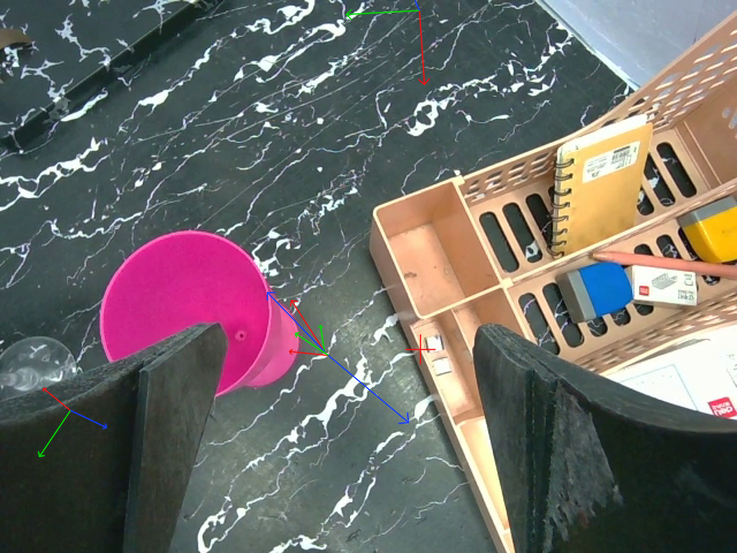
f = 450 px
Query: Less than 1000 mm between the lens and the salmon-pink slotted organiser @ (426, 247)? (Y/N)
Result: Y
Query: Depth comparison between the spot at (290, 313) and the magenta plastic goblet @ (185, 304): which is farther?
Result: The spot at (290, 313)
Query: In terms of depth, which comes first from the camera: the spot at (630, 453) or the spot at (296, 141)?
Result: The spot at (630, 453)
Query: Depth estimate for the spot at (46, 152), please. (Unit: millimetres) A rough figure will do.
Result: 405 mm
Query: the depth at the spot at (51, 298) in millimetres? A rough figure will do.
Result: 379 mm
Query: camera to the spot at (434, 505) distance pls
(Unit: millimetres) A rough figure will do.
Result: 358 mm
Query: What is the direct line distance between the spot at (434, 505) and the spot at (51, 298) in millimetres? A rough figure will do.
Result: 360 mm
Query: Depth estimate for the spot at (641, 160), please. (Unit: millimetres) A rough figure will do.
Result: 355 mm
